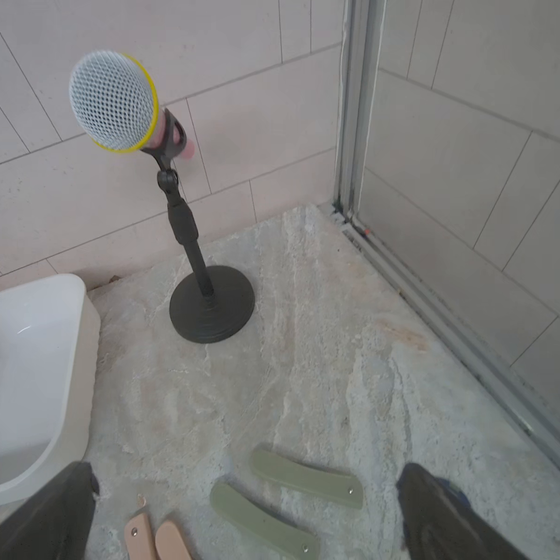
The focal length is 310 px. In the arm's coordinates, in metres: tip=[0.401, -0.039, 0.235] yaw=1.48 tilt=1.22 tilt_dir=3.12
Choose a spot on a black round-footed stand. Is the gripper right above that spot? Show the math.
Black round-footed stand: at (213, 298)
Going straight down, the gripper lands at: (297, 557)
Gap right in the image ≈ -0.082 m
Gap up in the image ≈ 0.252 m
Image right, in the arm's axes = (cos(yaw), sin(yaw)) = (cos(1.48), sin(1.48)) = (0.091, 0.996)
Image up, in the arm's axes = (-sin(yaw), cos(yaw)) = (-0.996, 0.091)
Move = gap right * image right + gap up * image up = -0.082 * (0.091, 0.996) + 0.252 * (-0.996, 0.091) = (-0.258, -0.059) m
Goal = tip + move = (0.401, -0.039) + (-0.258, -0.059) = (0.143, -0.098) m
Length of the move = sqrt((-0.258)^2 + (-0.059)^2) = 0.265 m
Lined up (within 0.02 m)? 0.265 >= 0.02, so no
